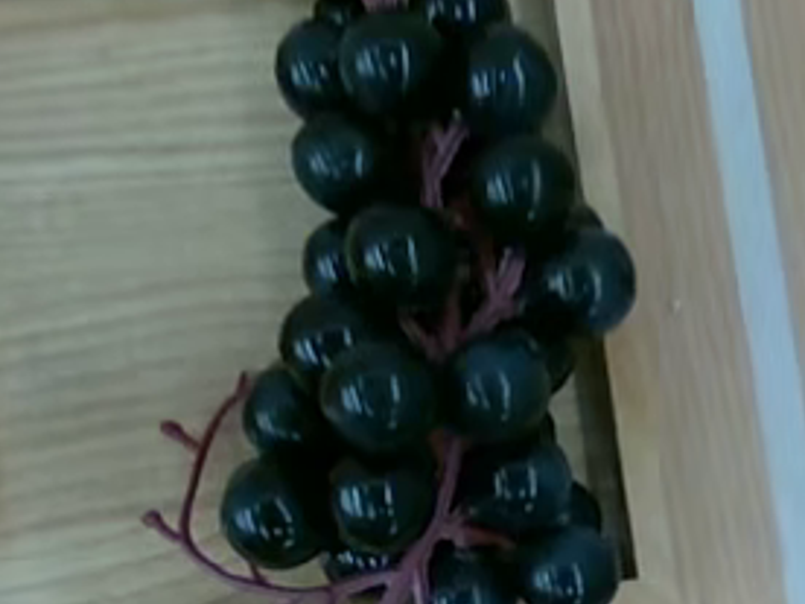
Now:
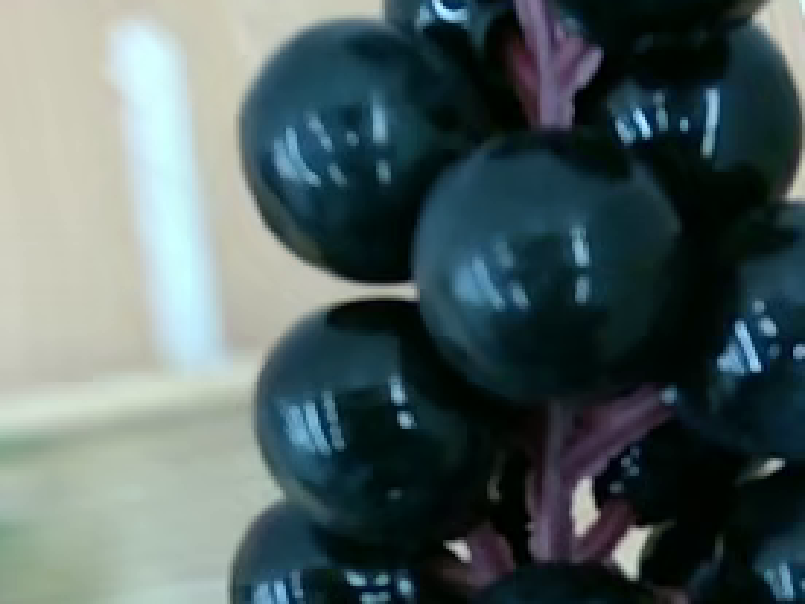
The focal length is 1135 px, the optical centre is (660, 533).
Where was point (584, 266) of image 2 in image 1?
moved
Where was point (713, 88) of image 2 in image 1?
moved
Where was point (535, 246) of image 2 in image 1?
moved
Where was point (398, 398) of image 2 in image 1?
moved
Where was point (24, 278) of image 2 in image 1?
out of view
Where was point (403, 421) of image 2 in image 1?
moved
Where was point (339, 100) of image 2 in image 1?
moved
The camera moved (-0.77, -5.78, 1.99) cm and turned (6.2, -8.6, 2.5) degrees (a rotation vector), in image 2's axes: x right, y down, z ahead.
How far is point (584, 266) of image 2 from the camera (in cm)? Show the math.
Match in image 1: it moved, so can't triangulate
Depth ≈ 8.7 cm
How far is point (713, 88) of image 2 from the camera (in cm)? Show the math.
Match in image 1: it moved, so can't triangulate
Depth ≈ 9.8 cm
